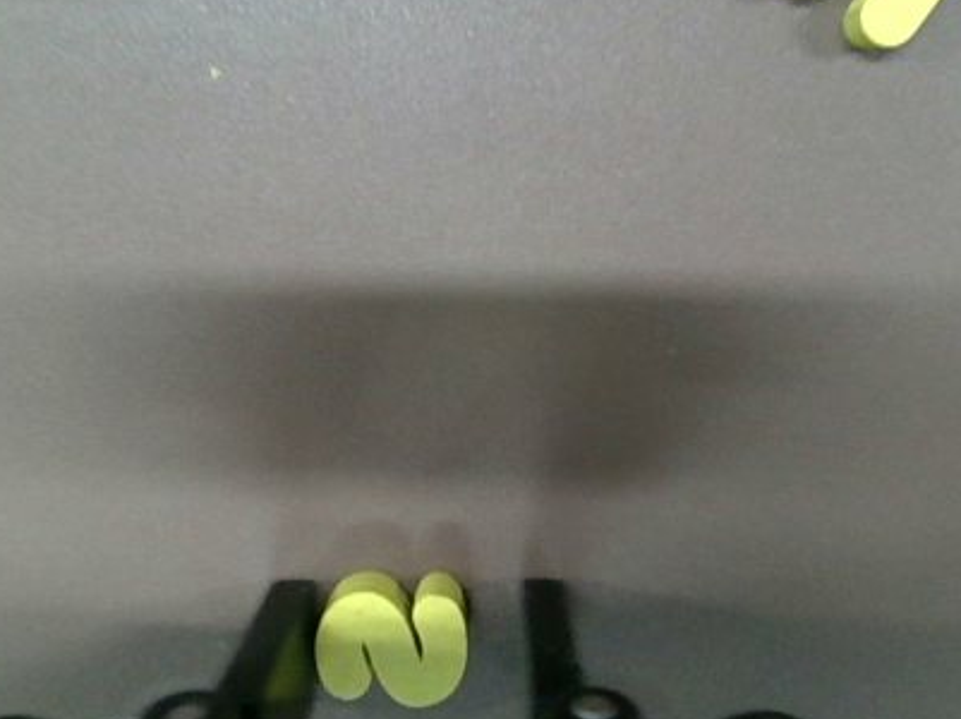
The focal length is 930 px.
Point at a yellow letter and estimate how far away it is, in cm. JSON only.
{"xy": [367, 638], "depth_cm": 14.9}
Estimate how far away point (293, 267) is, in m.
0.146
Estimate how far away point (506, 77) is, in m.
0.142
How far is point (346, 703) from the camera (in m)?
0.158
